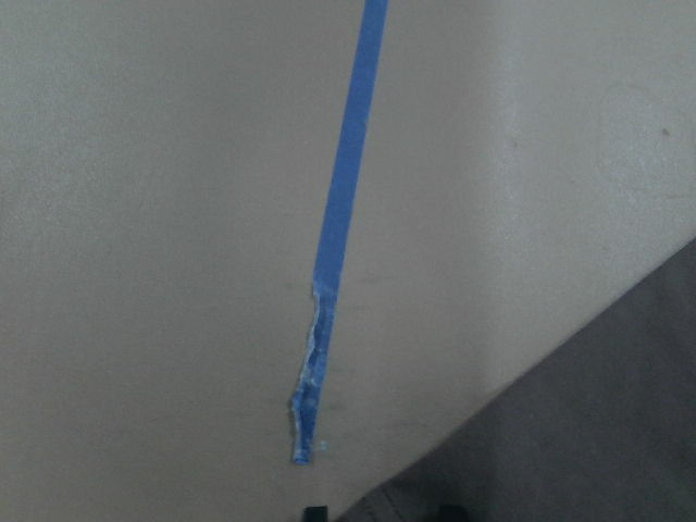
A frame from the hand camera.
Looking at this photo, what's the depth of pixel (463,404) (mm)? Roughly 167mm.
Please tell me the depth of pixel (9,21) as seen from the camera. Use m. The camera is 0.220m from pixel (9,21).
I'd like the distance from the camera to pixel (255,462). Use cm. I'd estimate 16.3cm.
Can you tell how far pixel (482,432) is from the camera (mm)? I'd say 165mm.
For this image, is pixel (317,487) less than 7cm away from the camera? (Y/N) N
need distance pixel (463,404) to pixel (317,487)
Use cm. They're about 5.4cm apart.
